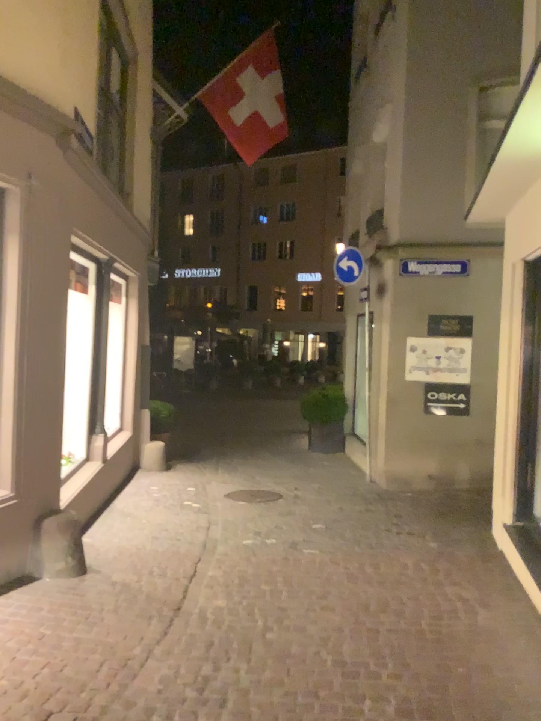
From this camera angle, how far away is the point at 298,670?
3.07 metres

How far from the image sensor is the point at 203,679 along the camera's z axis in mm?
2988

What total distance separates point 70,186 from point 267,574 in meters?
3.38

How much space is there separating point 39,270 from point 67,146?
108cm

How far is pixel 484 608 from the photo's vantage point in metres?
3.89

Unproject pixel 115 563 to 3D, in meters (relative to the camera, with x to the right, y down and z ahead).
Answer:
(-1.17, 1.61, 4.57)

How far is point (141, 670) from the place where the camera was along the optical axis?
3057 mm

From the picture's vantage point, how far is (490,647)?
11.0 feet

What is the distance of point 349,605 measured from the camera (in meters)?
3.90

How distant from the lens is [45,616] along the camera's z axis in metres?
3.57

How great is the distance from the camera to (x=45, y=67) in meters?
4.22

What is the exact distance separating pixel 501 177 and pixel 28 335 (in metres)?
3.48

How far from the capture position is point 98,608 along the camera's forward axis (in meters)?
3.75

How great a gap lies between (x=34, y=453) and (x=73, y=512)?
0.76 metres

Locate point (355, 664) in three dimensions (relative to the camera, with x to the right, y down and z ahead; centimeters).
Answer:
(45, 163, 314)

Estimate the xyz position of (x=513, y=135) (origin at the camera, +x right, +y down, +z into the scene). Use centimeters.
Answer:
(136, -122, 335)
